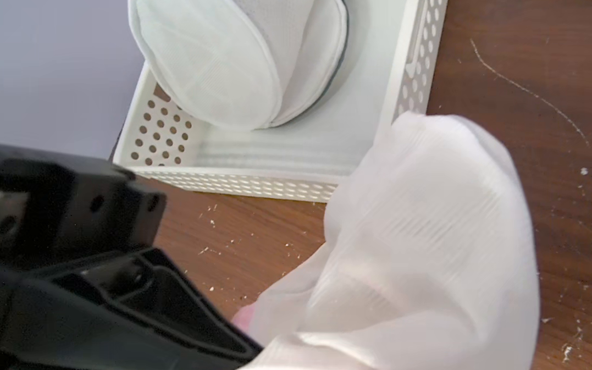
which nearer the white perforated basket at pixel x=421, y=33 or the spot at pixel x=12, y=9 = The white perforated basket at pixel x=421, y=33.
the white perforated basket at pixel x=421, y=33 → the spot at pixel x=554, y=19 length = 109 millimeters.
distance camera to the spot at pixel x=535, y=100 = 272 millimeters.
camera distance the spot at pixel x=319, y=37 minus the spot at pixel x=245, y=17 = 55 millimeters.
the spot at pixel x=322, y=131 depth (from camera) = 399 millimeters.
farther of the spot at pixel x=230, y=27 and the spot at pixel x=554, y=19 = The spot at pixel x=230, y=27.
